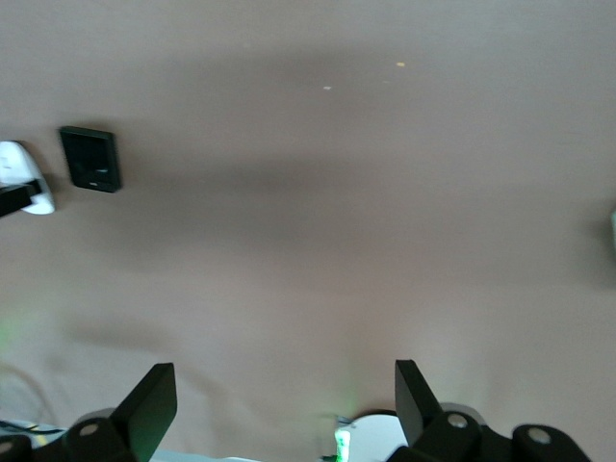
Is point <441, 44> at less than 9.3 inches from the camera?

No.

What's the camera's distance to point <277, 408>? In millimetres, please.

I'd estimate 712 millimetres.

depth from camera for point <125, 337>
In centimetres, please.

69.5 centimetres, roughly.

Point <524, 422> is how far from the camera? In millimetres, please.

Its depth is about 604 millimetres.

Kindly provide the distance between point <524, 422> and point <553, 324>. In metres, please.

Close to 0.211 metres.

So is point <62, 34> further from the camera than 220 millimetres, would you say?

Yes.

